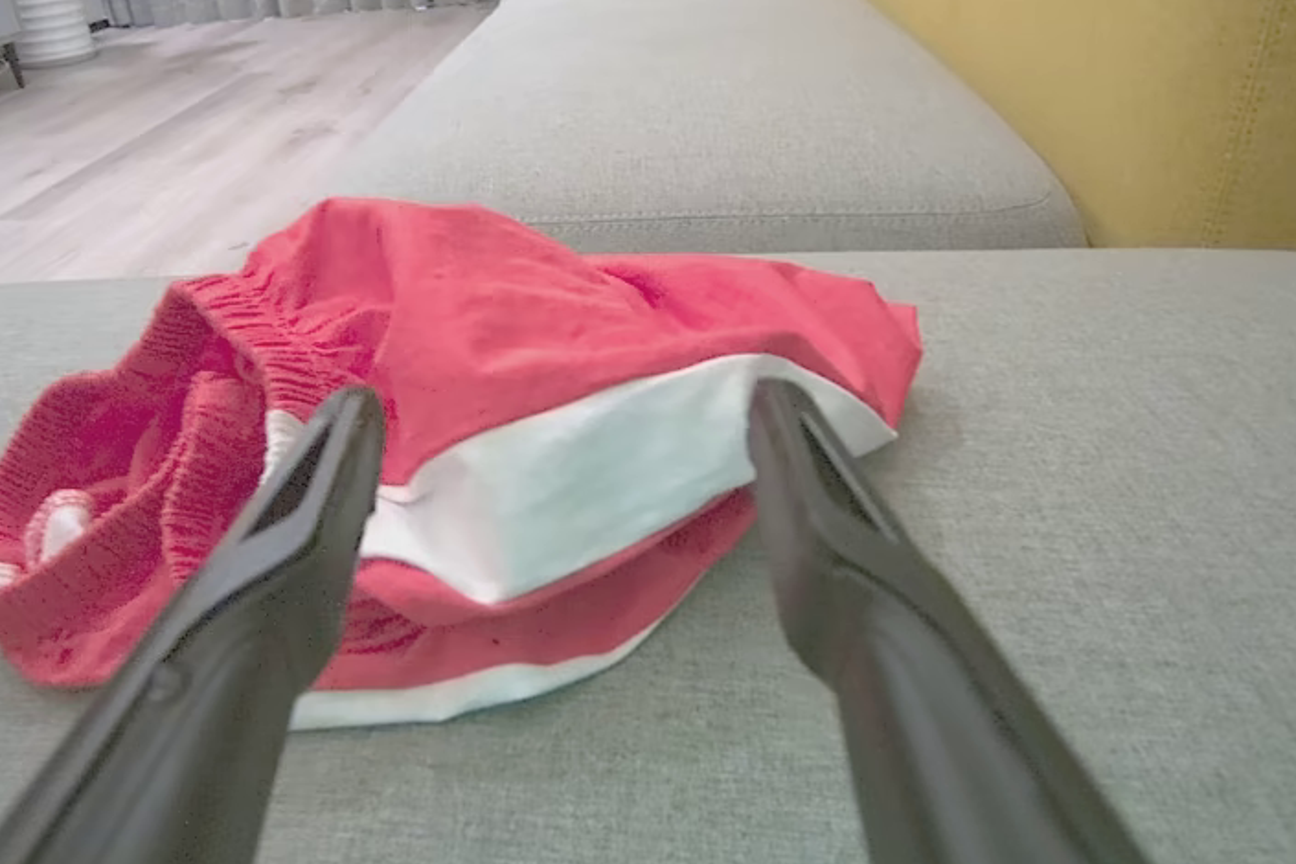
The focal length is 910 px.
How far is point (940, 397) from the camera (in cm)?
30.2
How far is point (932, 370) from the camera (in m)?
0.320
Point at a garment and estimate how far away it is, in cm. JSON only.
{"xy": [563, 364], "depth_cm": 20.1}
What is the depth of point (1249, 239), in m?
0.524
